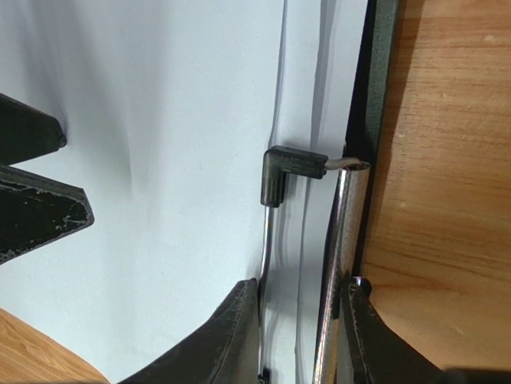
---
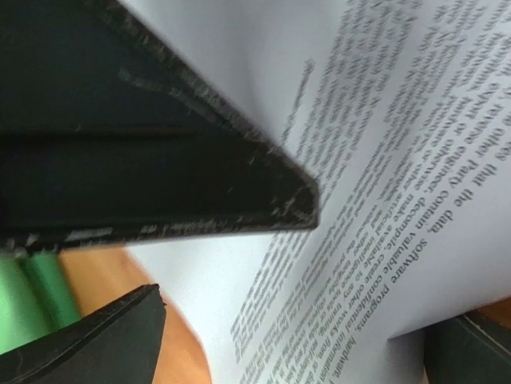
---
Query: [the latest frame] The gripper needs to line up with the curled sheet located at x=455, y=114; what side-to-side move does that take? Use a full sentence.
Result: The side-to-side move that centers the gripper on the curled sheet located at x=455, y=114 is 4.4 cm right.
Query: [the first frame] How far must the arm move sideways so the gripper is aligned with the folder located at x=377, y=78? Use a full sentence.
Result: In the left-right direction, the folder located at x=377, y=78 is displaced from the claw by 2.1 cm right.
